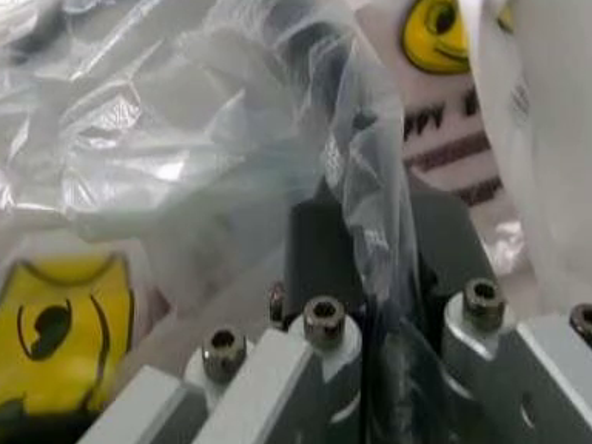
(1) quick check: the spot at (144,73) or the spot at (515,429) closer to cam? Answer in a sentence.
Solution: Comparing how far the spot at (144,73) and the spot at (515,429) are from the camera, the nearer is the spot at (515,429).
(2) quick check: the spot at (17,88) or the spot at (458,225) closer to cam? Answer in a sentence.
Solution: Comparing how far the spot at (17,88) and the spot at (458,225) are from the camera, the nearer is the spot at (458,225).
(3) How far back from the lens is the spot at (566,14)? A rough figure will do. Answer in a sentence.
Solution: The camera is separated from the spot at (566,14) by 367 mm.
